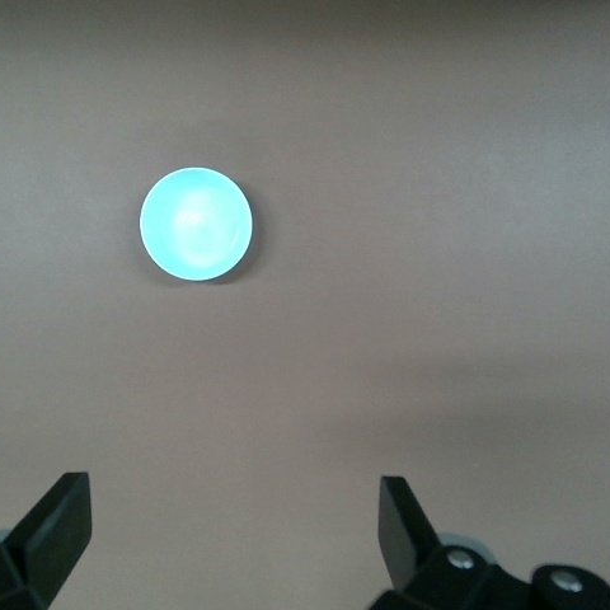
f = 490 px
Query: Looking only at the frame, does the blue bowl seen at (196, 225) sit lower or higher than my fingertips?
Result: higher
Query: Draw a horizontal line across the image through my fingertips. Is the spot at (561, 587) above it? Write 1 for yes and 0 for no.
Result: 0
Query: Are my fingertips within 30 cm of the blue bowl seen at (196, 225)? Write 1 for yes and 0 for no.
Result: 0
